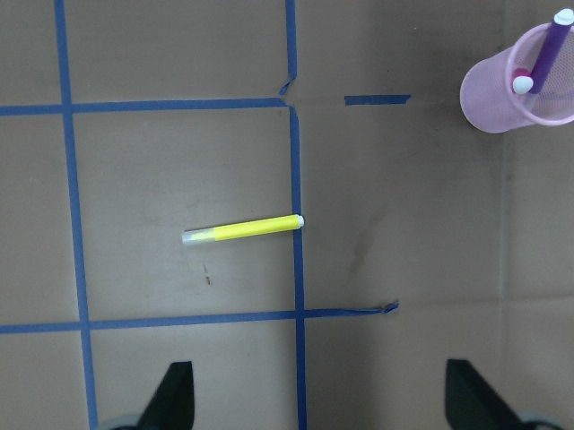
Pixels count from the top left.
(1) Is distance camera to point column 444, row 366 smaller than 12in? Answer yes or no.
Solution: no
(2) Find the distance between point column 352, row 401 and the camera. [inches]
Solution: 19.2in
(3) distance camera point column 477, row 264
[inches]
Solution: 18.9in
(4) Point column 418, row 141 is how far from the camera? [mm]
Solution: 463mm
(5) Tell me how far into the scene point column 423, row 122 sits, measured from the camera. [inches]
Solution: 18.2in
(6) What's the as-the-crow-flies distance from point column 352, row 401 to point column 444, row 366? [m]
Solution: 0.117m
